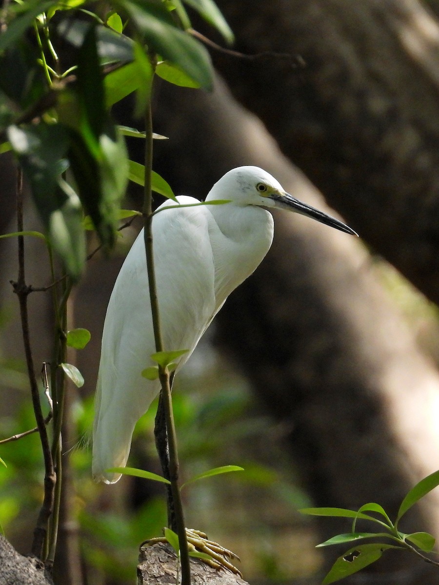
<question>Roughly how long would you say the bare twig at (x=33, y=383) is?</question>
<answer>31.2cm</answer>
